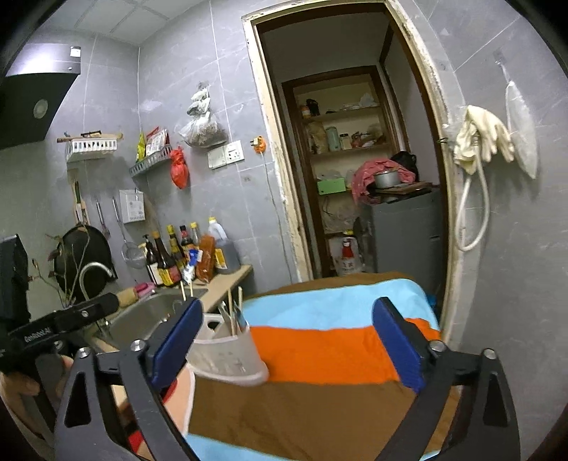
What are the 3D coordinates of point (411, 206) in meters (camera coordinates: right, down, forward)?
(0.712, -0.183, 1.075)

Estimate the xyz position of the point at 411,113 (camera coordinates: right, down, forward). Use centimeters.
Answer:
(93.9, -93.3, 122.4)

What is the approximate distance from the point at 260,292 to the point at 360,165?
1.606 meters

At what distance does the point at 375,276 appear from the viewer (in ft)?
1.934

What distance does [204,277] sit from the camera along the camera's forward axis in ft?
2.892

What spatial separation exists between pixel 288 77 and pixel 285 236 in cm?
180.2

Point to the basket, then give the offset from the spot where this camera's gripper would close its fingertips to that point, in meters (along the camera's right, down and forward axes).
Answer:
(227, 355), offset (-0.098, 0.159, 0.192)

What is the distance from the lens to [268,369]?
1.240 ft

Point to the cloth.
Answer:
(320, 408)

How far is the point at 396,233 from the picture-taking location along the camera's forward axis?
113.2 centimetres

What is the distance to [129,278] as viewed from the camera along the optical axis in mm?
849

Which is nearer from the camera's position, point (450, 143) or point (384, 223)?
point (450, 143)

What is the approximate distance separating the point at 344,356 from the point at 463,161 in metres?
0.734

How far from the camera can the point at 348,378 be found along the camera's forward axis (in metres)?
0.312

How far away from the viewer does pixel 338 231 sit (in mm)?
2126

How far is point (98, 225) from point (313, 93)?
2147mm

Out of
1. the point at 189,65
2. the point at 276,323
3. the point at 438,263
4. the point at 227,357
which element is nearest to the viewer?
the point at 227,357

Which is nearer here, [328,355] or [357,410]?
[357,410]

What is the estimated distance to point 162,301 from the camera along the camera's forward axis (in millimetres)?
848
